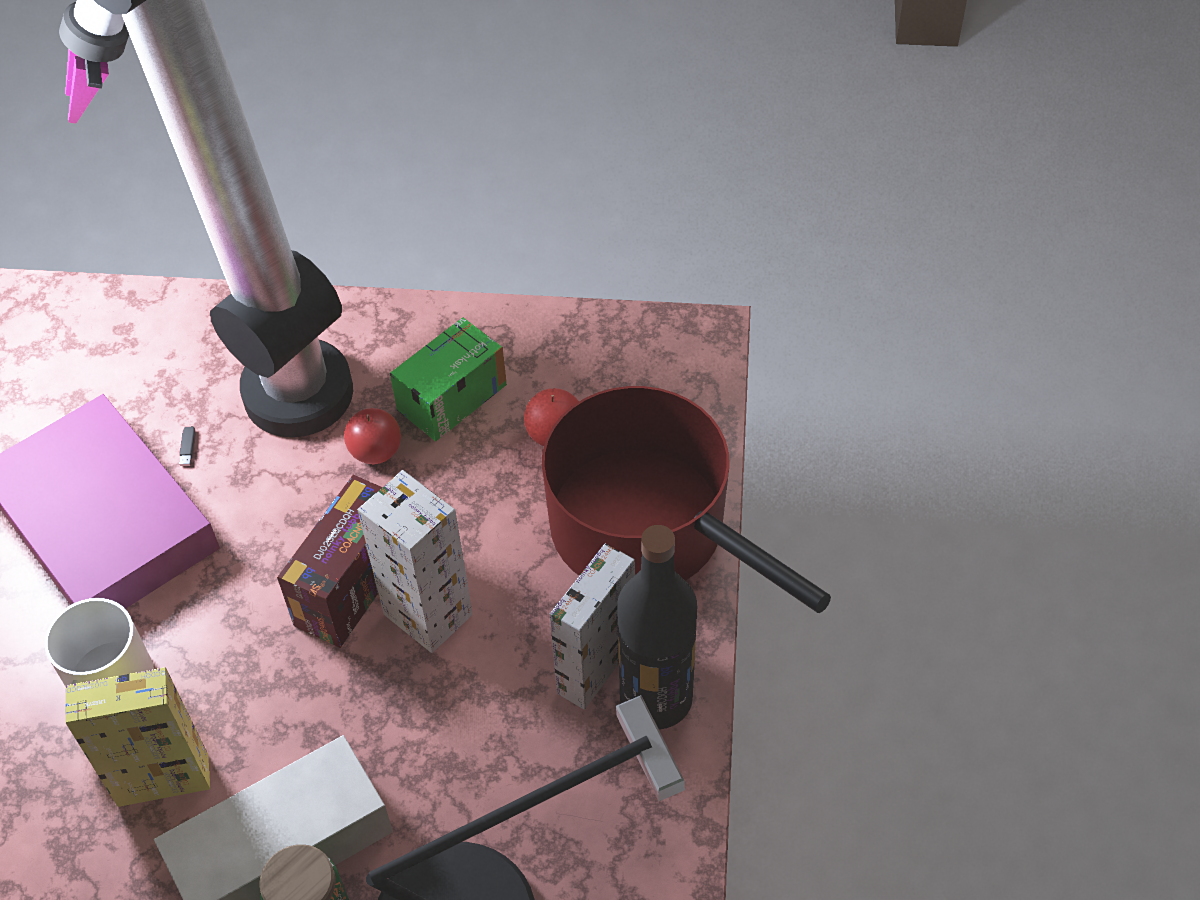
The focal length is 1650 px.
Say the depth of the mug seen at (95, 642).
Around 5.8 ft.
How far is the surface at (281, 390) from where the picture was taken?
Around 6.2 ft.
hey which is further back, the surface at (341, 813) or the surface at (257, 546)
The surface at (257, 546).
